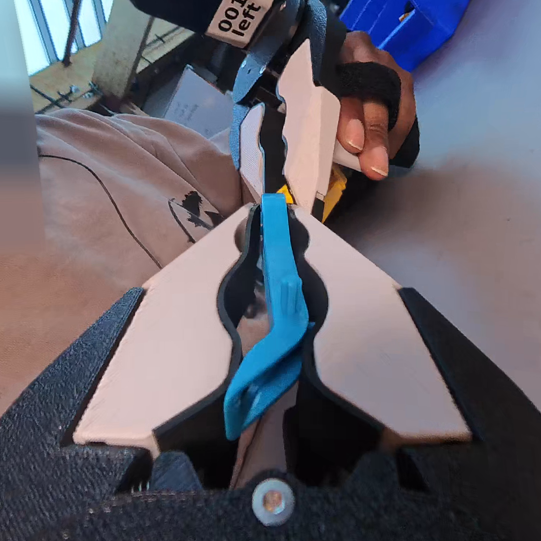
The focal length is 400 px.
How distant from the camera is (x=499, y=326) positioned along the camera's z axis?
0.152m

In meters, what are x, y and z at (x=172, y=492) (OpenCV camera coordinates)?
(-0.013, 0.029, 0.055)

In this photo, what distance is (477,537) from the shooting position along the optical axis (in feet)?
0.165

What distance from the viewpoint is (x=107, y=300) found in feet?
0.859

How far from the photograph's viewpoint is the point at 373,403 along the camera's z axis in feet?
0.228

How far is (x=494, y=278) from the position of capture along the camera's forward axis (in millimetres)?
167

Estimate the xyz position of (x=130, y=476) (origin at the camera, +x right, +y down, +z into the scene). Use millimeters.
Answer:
(-20, 30, 61)

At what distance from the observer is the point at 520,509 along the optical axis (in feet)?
0.184

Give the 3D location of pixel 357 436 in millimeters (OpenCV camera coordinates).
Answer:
(15, 28, 69)

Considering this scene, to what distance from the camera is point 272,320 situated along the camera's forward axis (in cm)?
8.7

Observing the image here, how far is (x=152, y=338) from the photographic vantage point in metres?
0.082

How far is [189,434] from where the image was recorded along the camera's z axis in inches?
2.67
